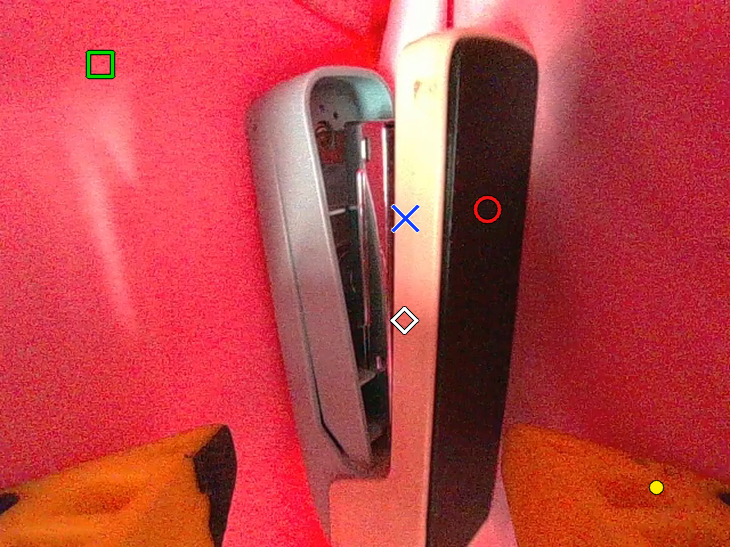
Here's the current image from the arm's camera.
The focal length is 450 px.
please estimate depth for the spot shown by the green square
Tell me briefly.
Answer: Around 9.2 centimeters.
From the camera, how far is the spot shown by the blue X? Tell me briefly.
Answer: Close to 8.2 centimeters.
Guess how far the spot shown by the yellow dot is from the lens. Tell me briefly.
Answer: 6.7 centimeters or so.
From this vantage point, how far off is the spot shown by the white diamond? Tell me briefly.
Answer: 8.7 centimeters from the camera.
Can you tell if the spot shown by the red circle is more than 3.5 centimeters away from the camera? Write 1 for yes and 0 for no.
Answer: 1
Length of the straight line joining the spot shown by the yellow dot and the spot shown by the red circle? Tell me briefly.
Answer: Somewhere around 5.2 centimeters.
